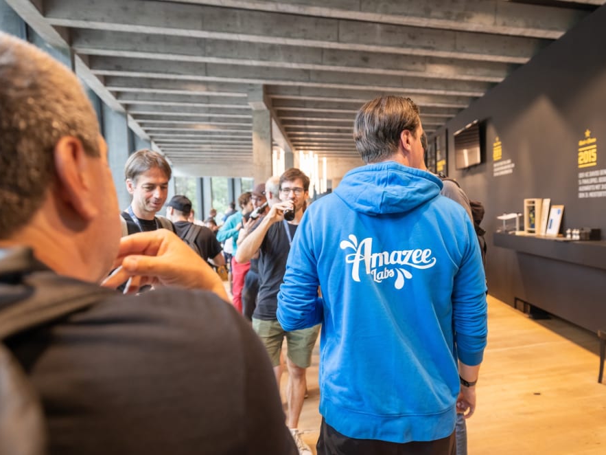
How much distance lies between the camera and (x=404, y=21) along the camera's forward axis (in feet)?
14.0

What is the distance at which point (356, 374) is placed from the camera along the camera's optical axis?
1.16 metres

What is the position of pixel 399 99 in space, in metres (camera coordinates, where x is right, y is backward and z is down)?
(0.35, -1.26, -0.46)

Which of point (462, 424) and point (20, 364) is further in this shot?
point (462, 424)

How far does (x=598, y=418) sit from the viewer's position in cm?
256

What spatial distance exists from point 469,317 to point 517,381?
257 centimetres

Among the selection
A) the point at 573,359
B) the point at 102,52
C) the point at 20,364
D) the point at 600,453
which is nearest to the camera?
the point at 20,364

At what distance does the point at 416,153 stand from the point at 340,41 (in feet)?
13.8

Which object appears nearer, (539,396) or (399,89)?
(539,396)

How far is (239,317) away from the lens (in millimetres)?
456

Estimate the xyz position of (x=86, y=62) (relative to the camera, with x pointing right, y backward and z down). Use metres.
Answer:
(-3.47, -5.69, -2.65)

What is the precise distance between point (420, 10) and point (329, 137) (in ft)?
23.5

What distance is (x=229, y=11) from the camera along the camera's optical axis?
461cm

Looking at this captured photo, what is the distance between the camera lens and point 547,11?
4.43m

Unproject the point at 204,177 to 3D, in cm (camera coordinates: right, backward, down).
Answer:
(-504, -1805, -254)

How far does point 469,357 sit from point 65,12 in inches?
215

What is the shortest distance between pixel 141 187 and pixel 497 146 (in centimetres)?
598

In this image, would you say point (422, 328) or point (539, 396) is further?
point (539, 396)

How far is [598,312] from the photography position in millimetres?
3879

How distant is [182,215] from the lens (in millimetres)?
3152

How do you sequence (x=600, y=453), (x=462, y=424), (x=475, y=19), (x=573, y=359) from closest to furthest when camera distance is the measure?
(x=462, y=424), (x=600, y=453), (x=573, y=359), (x=475, y=19)

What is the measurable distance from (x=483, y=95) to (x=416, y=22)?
3.24 m

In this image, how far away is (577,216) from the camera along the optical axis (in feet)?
13.7
